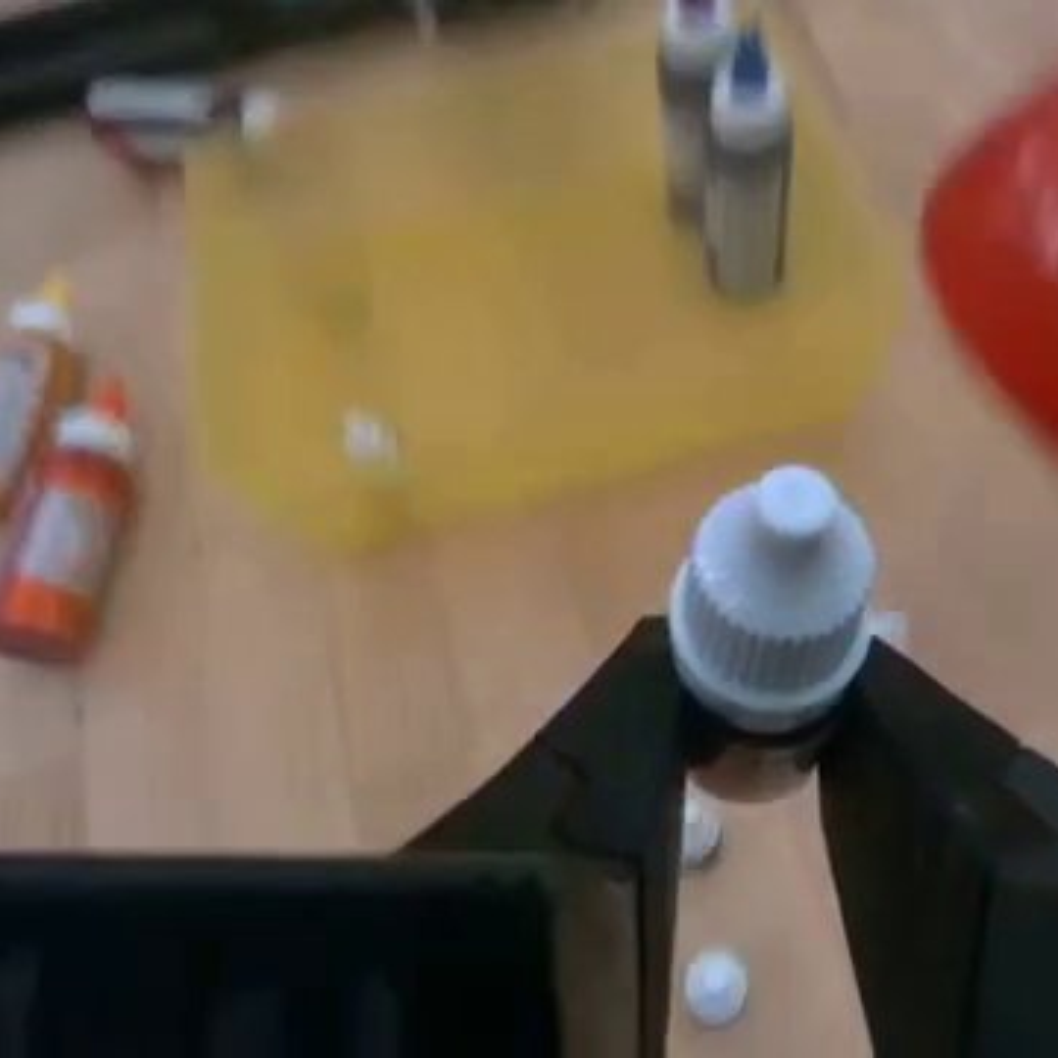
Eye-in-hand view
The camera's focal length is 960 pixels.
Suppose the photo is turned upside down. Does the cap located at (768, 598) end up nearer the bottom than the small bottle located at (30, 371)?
no

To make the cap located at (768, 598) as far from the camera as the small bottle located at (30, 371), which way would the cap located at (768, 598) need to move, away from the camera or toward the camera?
away from the camera

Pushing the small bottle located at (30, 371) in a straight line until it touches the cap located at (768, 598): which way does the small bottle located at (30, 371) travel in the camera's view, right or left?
right

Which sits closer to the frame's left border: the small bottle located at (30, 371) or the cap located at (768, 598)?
the small bottle

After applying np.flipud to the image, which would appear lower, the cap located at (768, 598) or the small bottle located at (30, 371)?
the small bottle

